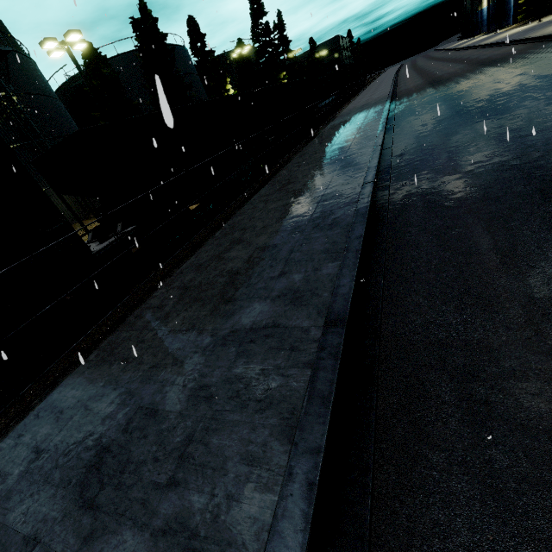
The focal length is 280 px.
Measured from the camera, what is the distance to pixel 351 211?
7.06 m

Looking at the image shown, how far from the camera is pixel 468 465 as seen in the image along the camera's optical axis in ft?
7.73

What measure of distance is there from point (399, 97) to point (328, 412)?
3111 cm

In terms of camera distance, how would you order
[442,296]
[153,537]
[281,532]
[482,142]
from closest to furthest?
[281,532]
[153,537]
[442,296]
[482,142]

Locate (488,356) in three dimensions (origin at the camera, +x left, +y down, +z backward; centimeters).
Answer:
(-235, 89, -305)

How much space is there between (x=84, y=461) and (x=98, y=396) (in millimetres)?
1170

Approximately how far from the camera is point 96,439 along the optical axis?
12.4 ft

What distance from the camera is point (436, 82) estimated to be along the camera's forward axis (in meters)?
24.7

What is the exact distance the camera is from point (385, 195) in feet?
25.1

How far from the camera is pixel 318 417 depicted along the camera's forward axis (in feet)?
9.46

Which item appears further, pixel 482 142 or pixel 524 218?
pixel 482 142

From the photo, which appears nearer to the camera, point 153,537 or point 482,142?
point 153,537

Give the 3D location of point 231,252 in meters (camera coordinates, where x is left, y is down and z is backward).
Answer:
(1.25, -0.67, -7.77)

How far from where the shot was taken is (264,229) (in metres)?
8.32

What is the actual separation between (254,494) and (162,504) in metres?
1.01

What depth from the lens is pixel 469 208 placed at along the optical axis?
5.68 m

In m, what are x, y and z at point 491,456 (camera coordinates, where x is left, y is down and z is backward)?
(-1.83, 1.54, -2.35)

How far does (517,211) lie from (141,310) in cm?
811

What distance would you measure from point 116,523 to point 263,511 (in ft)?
5.22

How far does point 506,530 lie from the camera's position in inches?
78.3

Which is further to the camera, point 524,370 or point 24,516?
point 24,516

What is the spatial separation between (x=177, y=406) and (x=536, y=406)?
13.0 ft

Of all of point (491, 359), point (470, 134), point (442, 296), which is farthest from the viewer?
point (470, 134)
